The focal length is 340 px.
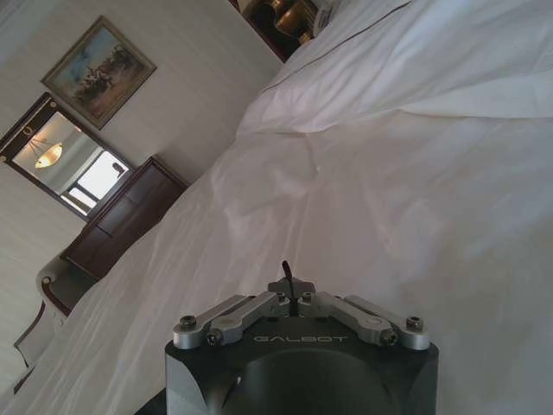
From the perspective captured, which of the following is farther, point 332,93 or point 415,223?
point 332,93

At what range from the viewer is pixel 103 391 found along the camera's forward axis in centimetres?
52.0

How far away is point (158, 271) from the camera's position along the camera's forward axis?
79.5cm

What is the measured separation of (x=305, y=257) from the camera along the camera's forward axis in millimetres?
325

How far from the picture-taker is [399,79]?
0.391m

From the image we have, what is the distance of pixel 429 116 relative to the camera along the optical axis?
14.47 inches

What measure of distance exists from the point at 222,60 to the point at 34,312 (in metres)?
3.096

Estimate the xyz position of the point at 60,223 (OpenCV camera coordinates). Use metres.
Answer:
(-2.027, 0.128, 3.214)

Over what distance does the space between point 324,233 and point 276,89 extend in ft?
2.221

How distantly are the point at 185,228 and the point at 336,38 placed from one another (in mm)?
578

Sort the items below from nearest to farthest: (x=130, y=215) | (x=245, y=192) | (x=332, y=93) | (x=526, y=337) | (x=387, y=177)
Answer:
(x=526, y=337) → (x=387, y=177) → (x=332, y=93) → (x=245, y=192) → (x=130, y=215)

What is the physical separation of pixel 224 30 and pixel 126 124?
129.2 cm

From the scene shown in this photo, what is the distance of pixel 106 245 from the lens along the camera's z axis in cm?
291.8

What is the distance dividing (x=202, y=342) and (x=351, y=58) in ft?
1.659

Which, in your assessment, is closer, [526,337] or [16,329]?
[526,337]

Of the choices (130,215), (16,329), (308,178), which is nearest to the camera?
(308,178)

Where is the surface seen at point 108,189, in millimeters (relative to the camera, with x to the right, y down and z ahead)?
(-1581, -196, 3243)

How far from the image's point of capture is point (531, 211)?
20.1cm

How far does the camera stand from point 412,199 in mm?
278

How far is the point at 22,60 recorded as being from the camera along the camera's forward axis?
2.891 meters

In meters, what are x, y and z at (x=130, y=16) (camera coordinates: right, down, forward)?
(-1.280, -1.745, 3.026)

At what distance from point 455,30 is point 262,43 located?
132.60 inches

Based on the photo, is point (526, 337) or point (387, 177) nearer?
point (526, 337)
